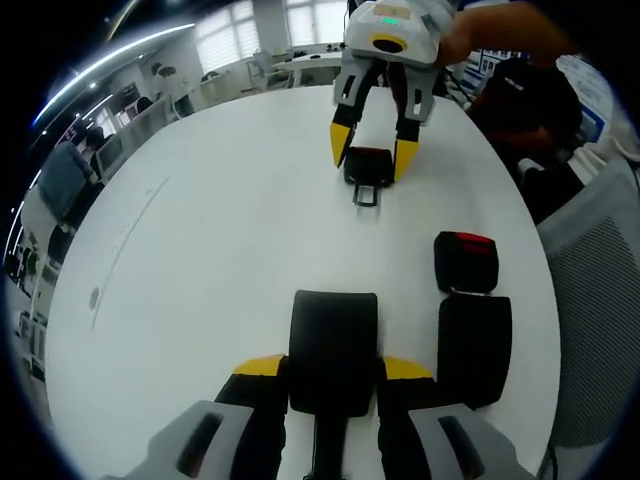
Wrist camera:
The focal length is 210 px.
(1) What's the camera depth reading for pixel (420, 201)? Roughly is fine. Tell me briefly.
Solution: Roughly 8 inches.
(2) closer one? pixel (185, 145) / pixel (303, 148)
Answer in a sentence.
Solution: The closer one is pixel (303, 148).
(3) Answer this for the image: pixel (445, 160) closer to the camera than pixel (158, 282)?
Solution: No.
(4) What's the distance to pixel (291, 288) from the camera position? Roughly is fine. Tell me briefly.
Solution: Estimated at 6 inches.
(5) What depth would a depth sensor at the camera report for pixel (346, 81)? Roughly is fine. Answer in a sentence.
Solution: Its depth is about 6 inches.
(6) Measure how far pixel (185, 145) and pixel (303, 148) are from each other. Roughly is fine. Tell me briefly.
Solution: About 12 inches.
